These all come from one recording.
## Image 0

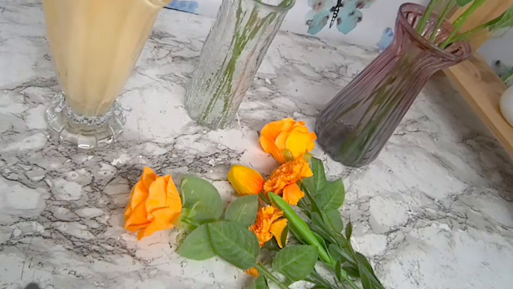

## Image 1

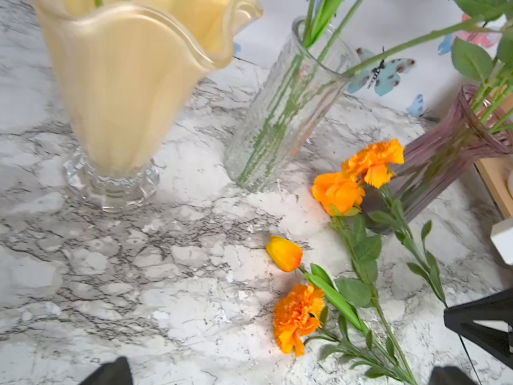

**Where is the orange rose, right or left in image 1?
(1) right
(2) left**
(1)

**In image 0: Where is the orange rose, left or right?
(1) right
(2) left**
(2)

